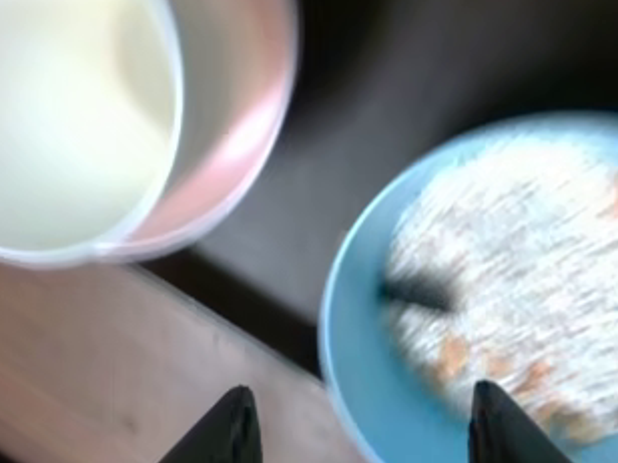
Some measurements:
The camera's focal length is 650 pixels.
Q: Please report the distance between the lens and the crumbs at (546, 277). I need it in cm.
A: 20.5
Q: How far back from the lens is pixel (312, 203), in cm?
A: 22.6
Q: Next, the distance between the crumbs at (546, 277) and pixel (334, 53). I need it in cm.
A: 10.0
Q: distance camera pixel (442, 125)
I need it in cm.
A: 20.5
